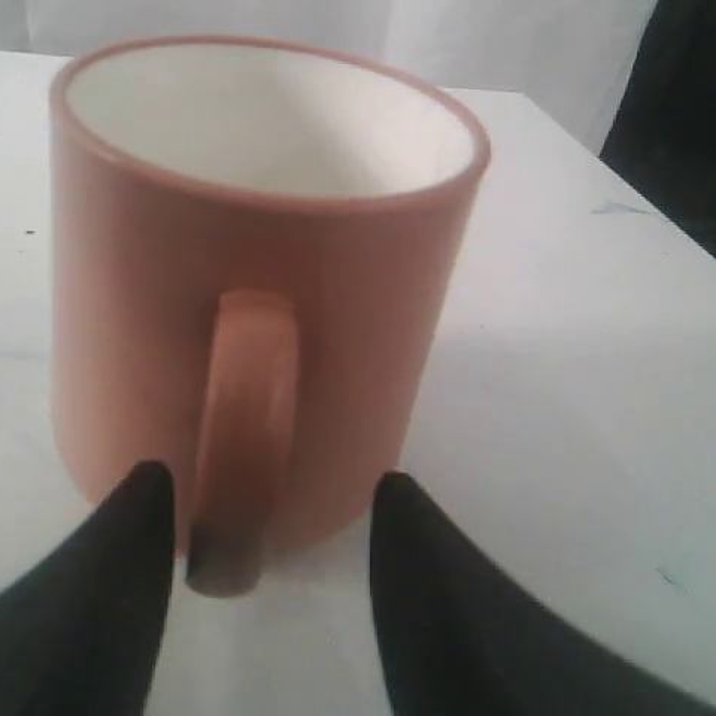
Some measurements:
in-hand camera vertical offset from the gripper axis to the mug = up by 5.3 cm
